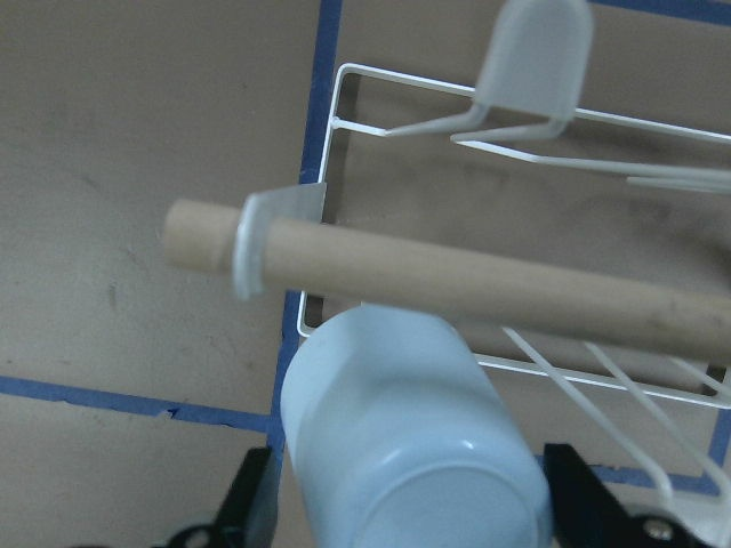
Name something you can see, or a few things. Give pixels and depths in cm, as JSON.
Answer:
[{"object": "wooden dowel", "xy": [479, 275], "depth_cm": 9.6}]

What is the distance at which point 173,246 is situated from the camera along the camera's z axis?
9.4 centimetres

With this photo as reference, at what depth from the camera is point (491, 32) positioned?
0.825 ft

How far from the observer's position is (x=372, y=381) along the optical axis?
144mm

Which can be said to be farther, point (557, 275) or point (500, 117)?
point (500, 117)

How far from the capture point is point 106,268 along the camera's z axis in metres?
0.272

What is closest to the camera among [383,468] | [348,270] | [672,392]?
[348,270]

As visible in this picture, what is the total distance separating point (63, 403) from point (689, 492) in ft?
1.132

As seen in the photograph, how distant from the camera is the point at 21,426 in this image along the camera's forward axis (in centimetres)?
28.7

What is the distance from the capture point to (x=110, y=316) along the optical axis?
0.276 meters

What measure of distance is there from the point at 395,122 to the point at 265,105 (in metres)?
0.064

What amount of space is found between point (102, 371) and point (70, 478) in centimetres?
6.7

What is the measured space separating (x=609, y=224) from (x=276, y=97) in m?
0.176

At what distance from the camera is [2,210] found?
0.267 metres

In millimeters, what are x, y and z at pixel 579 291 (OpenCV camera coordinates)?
(38, 3, 96)

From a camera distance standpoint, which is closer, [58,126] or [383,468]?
[383,468]

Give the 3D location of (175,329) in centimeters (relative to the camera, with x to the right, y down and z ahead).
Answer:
(-10.0, 2.9, 27.7)

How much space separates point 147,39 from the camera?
25.3 cm
